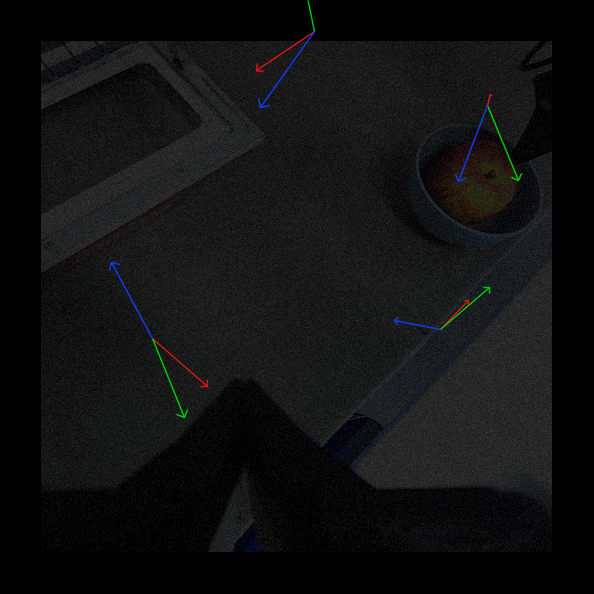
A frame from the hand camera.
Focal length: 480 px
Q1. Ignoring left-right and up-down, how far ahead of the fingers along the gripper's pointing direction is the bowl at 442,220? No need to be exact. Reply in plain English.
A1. It's 31 cm.

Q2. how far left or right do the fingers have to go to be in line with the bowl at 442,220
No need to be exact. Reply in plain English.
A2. 17 cm right or so.

